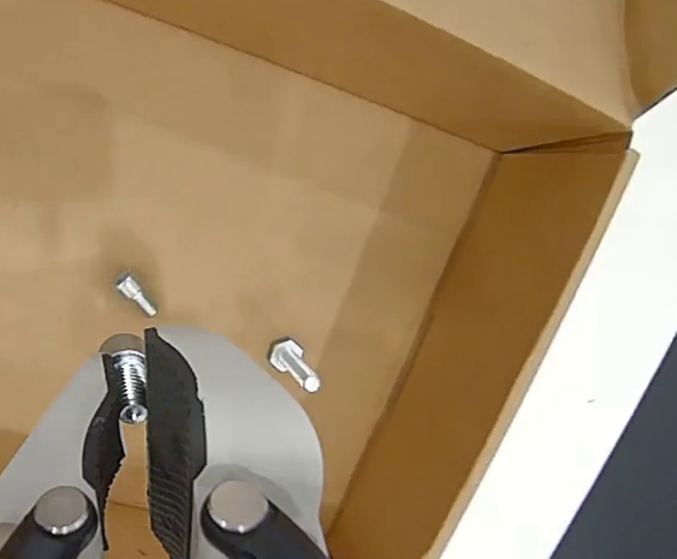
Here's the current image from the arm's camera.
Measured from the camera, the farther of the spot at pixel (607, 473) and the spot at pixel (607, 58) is the spot at pixel (607, 473).
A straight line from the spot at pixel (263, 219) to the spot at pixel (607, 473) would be 39.4 inches long.
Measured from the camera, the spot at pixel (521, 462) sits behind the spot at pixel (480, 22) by 5.0 inches.
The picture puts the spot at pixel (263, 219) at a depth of 9.6 inches.
